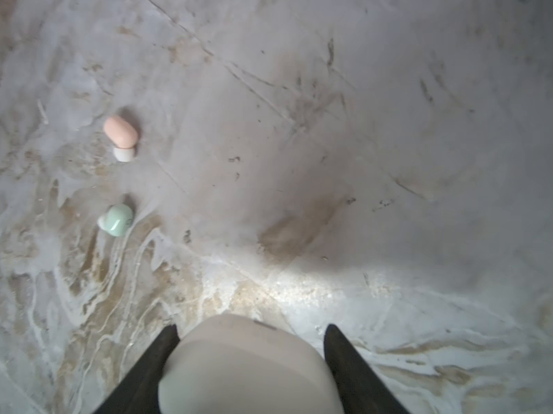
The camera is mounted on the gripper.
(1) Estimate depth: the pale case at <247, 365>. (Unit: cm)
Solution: 7 cm
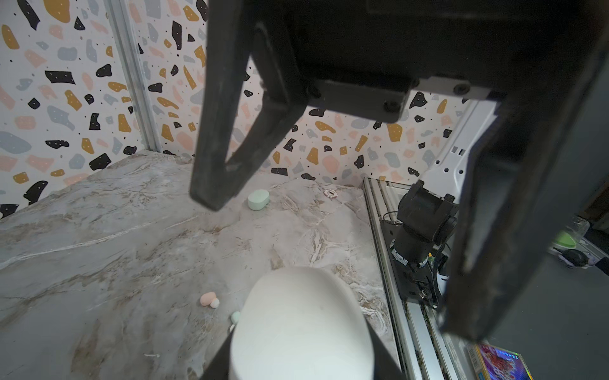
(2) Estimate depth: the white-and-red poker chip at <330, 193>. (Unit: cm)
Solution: 60 cm
